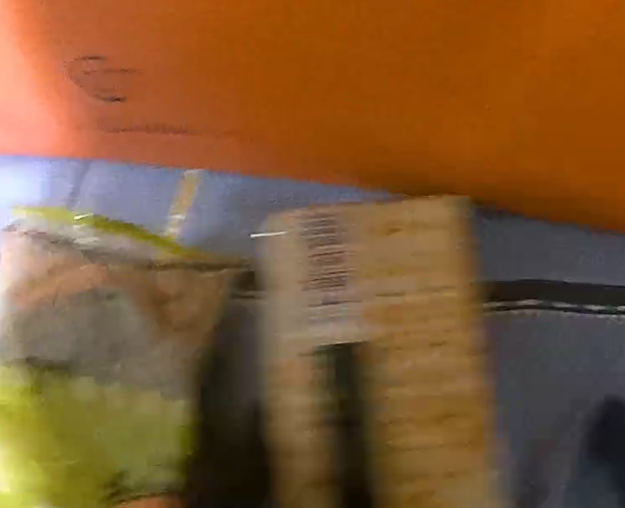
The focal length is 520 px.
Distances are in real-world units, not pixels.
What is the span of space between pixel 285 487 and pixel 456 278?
0.187ft

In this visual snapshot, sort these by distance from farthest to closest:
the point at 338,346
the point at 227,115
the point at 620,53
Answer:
the point at 227,115
the point at 338,346
the point at 620,53

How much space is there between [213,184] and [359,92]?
0.231 feet

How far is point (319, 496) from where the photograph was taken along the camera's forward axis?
0.098m

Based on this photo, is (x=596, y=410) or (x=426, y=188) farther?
(x=426, y=188)

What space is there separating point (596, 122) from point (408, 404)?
0.072m

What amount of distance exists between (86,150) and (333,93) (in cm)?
11.3

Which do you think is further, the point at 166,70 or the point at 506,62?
the point at 166,70

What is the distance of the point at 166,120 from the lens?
0.490 ft

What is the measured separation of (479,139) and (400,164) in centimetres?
2.6

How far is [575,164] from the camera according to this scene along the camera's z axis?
111 mm

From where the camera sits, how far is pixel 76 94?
0.490 feet

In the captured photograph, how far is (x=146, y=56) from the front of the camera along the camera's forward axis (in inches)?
4.88

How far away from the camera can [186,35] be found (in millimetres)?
113

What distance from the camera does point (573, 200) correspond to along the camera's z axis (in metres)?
0.124

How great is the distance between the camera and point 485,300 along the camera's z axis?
0.134 meters

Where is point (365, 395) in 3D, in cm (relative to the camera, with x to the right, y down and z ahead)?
(1.0, 2.9, 10.2)

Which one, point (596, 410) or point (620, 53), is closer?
point (620, 53)

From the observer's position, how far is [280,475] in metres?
0.100

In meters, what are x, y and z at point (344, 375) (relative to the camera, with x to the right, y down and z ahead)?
(0.006, 0.025, 0.104)

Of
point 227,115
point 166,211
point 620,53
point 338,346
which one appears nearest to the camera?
point 620,53

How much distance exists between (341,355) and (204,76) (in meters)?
0.077

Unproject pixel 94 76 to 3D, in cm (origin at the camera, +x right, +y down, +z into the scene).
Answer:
(-6.7, -5.1, 13.8)
